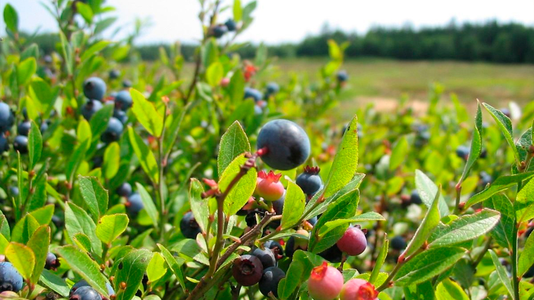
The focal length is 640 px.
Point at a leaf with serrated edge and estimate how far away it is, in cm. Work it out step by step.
Position in the image: (464, 228)
Edge pixels: (429, 242), (499, 214)
Size in pixels = sqrt((499 - 429)**2 + (242 - 214)**2) = 75 px
Physical size ~ 1.6 cm
Distance = focal length * physical size / size in pixels = 640 * 1.6 / 75 = 13.7 cm
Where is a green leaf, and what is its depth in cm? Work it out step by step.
Position in the image: (343, 161)
Edge pixels: (331, 195), (357, 118)
Size in pixels = sqrt((357 - 331)**2 + (195 - 118)**2) = 81 px
Physical size ~ 1.8 cm
Distance = focal length * physical size / size in pixels = 640 * 1.8 / 81 = 14.2 cm
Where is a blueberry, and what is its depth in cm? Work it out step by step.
Position in the image: (283, 144)
Edge pixels: (261, 128), (305, 160)
Size in pixels = sqrt((305 - 261)**2 + (160 - 128)**2) = 54 px
Physical size ~ 1.1 cm
Distance = focal length * physical size / size in pixels = 640 * 1.1 / 54 = 13.0 cm
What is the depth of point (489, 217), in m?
0.13
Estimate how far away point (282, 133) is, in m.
0.14
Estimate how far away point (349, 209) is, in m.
0.15
